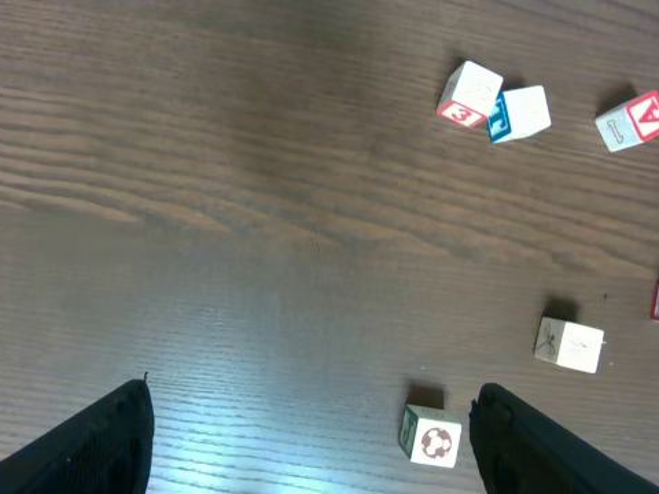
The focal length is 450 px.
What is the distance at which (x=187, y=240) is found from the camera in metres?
0.304

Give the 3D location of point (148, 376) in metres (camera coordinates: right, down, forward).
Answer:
(-0.123, 0.088, 0.297)

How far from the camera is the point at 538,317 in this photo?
0.340m

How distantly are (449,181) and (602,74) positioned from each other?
15.4 cm

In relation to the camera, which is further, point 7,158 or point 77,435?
point 7,158

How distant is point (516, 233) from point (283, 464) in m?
0.239

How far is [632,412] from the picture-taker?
34.9 cm

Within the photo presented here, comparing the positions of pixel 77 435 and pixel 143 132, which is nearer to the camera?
pixel 77 435

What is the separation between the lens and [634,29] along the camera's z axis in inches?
14.22

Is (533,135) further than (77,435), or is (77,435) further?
(533,135)

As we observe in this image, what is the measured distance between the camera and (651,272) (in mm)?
355

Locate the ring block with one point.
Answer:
(433,435)

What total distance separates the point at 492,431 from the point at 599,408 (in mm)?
322

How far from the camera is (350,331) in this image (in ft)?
1.045

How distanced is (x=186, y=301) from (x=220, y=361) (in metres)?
0.048

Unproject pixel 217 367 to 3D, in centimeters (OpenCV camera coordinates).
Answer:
(-7.7, 8.3, 30.4)

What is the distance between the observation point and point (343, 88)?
1.063 feet

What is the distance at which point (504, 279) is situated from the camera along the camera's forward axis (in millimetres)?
337
